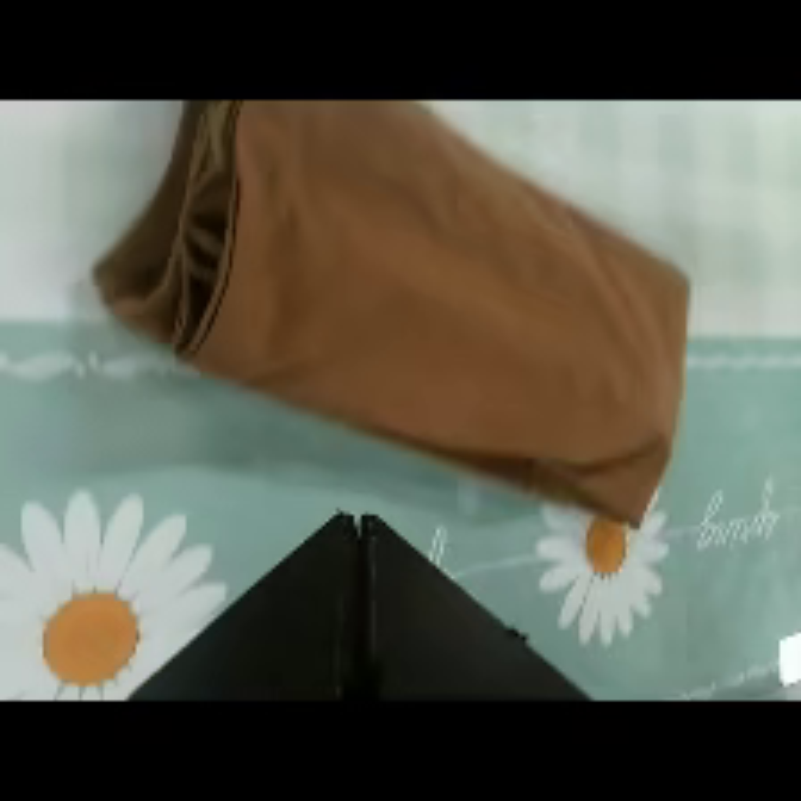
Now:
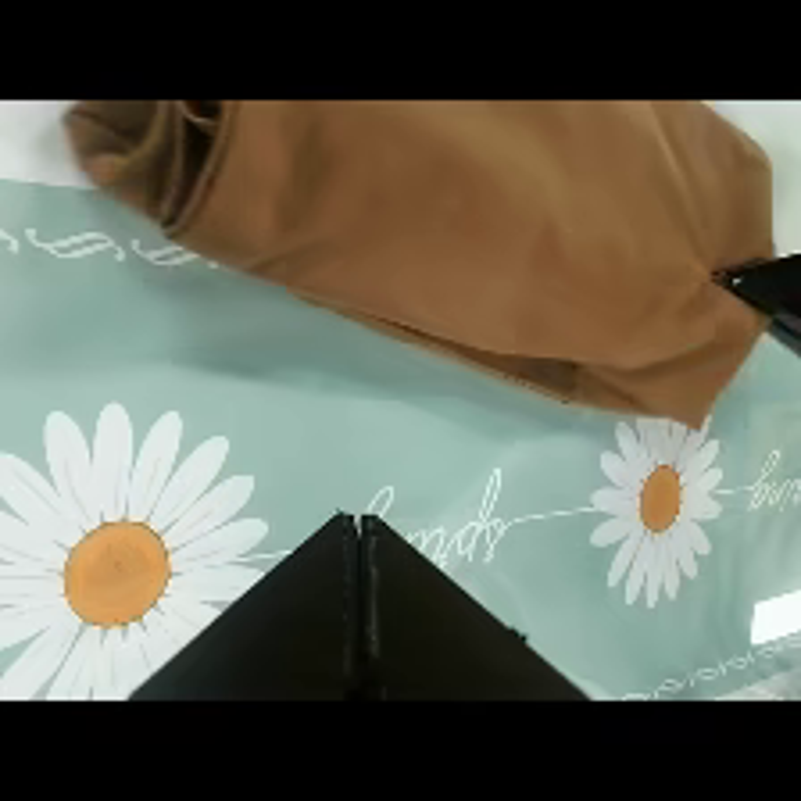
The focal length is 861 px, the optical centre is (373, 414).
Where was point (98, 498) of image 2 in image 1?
[70, 574]
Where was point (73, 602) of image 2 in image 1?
[51, 664]
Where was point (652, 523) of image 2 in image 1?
[599, 567]
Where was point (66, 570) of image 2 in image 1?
[44, 637]
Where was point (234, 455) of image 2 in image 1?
[194, 533]
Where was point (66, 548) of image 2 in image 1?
[43, 619]
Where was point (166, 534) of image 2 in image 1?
[133, 602]
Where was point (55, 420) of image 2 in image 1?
[30, 509]
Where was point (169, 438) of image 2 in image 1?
[132, 517]
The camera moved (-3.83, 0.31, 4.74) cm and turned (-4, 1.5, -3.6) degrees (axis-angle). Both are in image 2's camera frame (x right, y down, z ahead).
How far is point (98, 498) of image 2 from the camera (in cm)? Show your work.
In image 1: (70, 574)
Lens distortion: small
With the camera's turn undone = (70, 574) rotated by (4, -1.5, 3.6) degrees = (40, 494)
Shift in x = 40 − 98 = -58 px
Pixels from centre = 40 − 373 = -333 px
Depth = (focal length × move right − pixels from centre × move ahead) ÷ shift = (861 × (-3.83) − (-333) × 4.74) ÷ (-58) = (-3297.63 − (-1578.42)) ÷ (-58) = -1719.21 ÷ (-58) = 29.6 cm
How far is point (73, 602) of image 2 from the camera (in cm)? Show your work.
In image 1: (51, 664)
Lens distortion: small
With the camera's turn undone = (51, 664) rotated by (4, -1.5, 3.6) degrees = (18, 581)
Shift in x = 18 − 73 = -55 px
Pixels from centre = 18 − 373 = -355 px
Depth = (focal length × move right − pixels from centre × move ahead) ÷ shift = (861 × (-3.83) − (-355) × 4.74) ÷ (-55) = (-3297.63 − (-1682.7)) ÷ (-55) = -1614.93 ÷ (-55) = 29.4 cm
